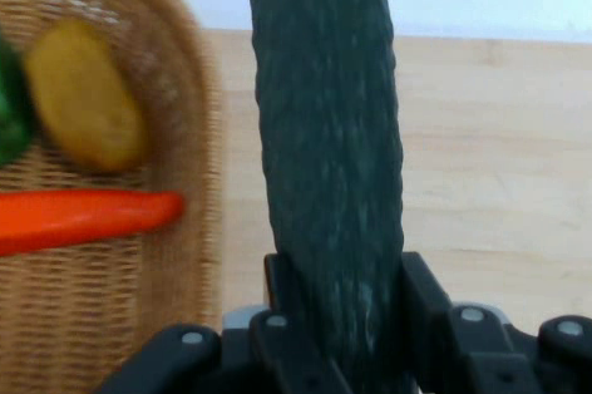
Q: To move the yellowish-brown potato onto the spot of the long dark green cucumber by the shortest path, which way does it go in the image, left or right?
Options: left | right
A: right
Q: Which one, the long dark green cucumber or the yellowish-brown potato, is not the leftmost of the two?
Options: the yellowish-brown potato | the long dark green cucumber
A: the long dark green cucumber
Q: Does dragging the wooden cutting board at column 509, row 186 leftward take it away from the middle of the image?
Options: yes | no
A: no
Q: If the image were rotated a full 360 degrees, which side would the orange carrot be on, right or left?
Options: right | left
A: left
